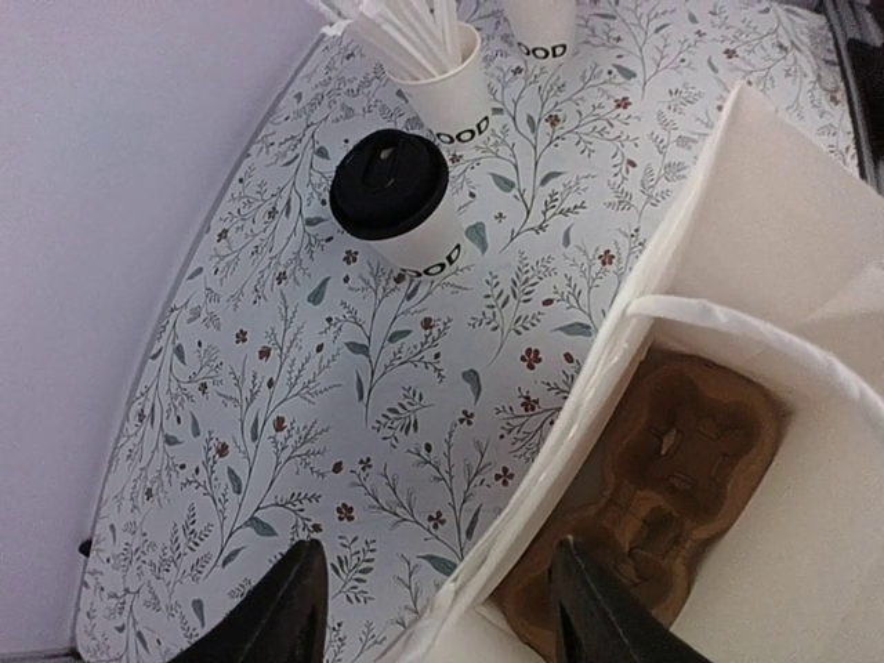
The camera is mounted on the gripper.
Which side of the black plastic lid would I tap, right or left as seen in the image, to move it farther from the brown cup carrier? right
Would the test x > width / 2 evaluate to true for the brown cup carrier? yes
